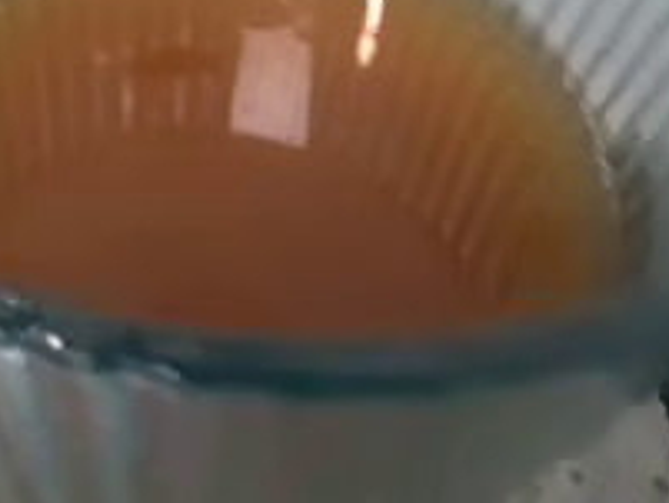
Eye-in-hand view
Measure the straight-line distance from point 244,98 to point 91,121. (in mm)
20
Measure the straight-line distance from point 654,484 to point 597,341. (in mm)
119
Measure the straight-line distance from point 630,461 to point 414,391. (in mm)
123
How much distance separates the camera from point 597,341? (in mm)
50
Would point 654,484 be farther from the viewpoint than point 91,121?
Yes
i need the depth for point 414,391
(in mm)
48
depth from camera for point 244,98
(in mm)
135
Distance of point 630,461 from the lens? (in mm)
162
